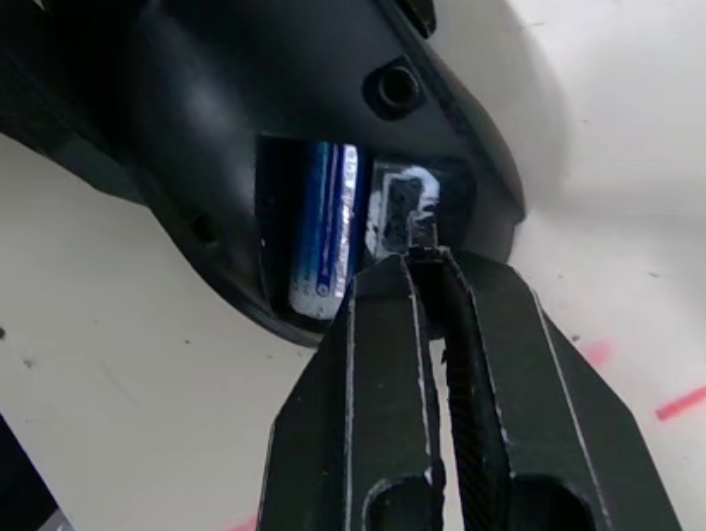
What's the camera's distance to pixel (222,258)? 4.9 inches.
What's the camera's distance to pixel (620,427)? 2.6 inches.
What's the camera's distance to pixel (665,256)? 5.3 inches.
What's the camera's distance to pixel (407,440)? 2.4 inches.
